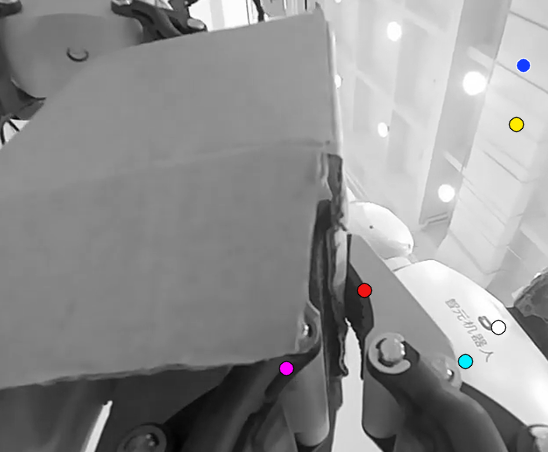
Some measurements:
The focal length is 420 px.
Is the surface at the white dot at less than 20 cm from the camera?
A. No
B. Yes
A
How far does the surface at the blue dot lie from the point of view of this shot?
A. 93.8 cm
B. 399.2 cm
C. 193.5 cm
B
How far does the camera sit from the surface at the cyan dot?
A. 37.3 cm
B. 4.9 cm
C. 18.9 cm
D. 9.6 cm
A
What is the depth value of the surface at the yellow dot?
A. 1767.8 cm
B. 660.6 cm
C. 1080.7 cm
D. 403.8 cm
D
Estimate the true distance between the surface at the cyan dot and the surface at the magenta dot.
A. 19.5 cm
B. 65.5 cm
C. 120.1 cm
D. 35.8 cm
D
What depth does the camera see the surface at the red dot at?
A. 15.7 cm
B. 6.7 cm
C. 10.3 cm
C
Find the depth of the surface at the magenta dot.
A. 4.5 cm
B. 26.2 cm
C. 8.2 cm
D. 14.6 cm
C
